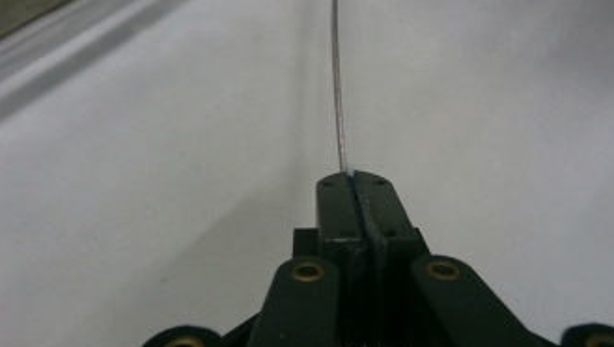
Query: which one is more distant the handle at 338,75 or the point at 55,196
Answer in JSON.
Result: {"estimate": "handle at 338,75"}
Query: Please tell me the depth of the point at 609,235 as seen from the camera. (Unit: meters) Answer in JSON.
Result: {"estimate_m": 0.138}
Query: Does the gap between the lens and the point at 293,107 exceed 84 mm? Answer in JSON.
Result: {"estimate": true}
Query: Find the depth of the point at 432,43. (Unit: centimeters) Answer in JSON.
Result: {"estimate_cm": 16.4}
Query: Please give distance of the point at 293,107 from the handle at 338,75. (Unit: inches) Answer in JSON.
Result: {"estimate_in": 0.9}
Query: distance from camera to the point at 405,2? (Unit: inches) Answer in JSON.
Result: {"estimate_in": 6.7}
